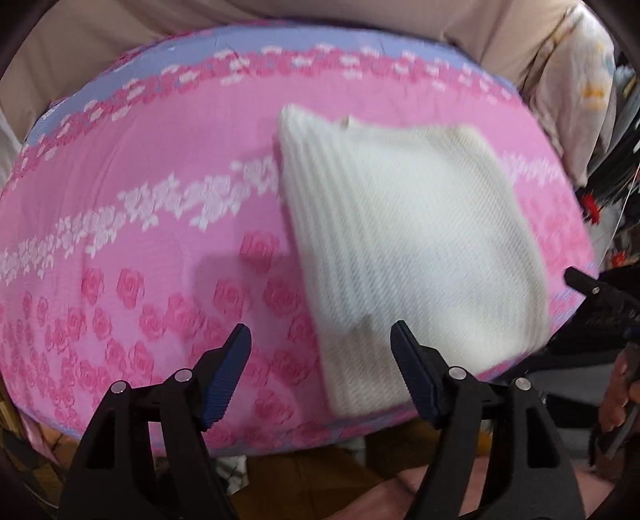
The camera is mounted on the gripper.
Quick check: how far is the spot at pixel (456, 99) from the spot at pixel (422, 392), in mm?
My estimate is 525 millimeters.
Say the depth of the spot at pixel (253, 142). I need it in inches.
It's about 10 inches away.
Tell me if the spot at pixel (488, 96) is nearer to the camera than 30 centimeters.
nope
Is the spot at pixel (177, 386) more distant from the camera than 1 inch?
yep
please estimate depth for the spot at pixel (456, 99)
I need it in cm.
About 36 centimeters from the camera.
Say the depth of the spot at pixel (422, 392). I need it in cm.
It's about 7 centimeters away.
